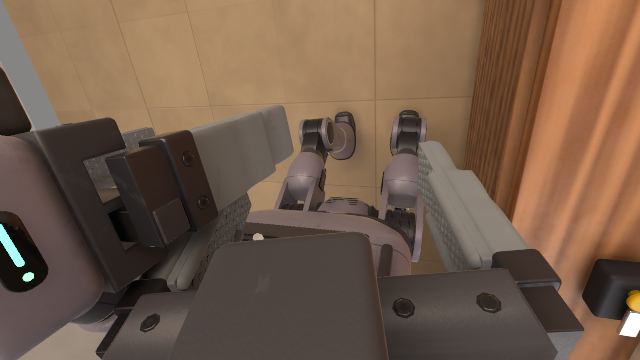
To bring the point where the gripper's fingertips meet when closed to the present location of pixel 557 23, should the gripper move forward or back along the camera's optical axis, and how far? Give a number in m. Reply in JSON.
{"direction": "forward", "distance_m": 0.243}

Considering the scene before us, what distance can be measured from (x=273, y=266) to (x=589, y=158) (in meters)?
0.60

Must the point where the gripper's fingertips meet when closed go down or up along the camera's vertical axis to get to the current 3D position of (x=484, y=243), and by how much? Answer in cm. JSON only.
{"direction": "down", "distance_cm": 2.1}

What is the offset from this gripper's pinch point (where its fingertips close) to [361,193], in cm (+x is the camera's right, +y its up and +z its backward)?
(22.0, -7.5, -141.4)

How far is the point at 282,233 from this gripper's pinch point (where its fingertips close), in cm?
31.1

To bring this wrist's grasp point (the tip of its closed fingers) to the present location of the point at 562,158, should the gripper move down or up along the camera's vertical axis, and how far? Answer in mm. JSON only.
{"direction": "up", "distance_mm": 33}

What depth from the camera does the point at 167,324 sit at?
0.230 feet

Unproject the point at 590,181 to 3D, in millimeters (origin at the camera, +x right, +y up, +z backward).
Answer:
(441, -2, -473)

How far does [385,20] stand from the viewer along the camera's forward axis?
119.2 cm

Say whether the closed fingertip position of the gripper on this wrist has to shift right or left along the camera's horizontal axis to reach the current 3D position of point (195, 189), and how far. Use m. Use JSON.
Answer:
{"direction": "left", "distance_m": 0.044}

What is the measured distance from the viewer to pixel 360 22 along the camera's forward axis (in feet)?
4.00

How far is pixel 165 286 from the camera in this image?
94 millimetres

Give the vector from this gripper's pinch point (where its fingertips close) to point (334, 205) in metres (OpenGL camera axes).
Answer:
(0.032, -0.067, -0.577)

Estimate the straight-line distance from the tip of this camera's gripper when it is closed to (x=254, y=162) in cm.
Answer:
4.7

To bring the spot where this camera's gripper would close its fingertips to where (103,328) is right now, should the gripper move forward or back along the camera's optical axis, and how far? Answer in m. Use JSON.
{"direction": "forward", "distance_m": 0.236}

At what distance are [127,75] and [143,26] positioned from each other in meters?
0.32

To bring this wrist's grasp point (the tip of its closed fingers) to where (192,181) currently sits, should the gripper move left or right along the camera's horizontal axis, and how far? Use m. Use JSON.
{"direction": "left", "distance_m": 0.045}

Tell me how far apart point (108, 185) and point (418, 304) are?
0.596ft

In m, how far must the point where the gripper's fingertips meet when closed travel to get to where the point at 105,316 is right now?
0.41

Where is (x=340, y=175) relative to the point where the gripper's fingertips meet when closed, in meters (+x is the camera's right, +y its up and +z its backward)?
(0.106, 0.022, -1.403)
